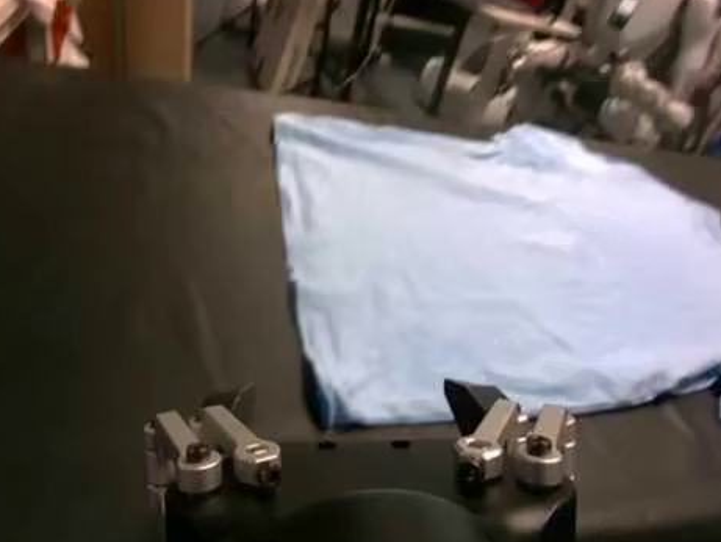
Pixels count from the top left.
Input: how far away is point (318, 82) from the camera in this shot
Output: The camera is 2.355 m from point (318, 82).
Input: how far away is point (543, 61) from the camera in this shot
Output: The camera is 2.109 m from point (543, 61).
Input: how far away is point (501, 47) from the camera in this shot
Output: The camera is 1.793 m from point (501, 47).
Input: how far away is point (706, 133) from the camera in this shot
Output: The camera is 3.480 m from point (706, 133).
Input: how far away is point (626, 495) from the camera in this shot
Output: The camera is 0.317 m from point (626, 495).
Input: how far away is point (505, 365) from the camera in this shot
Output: The camera is 0.373 m from point (505, 365).
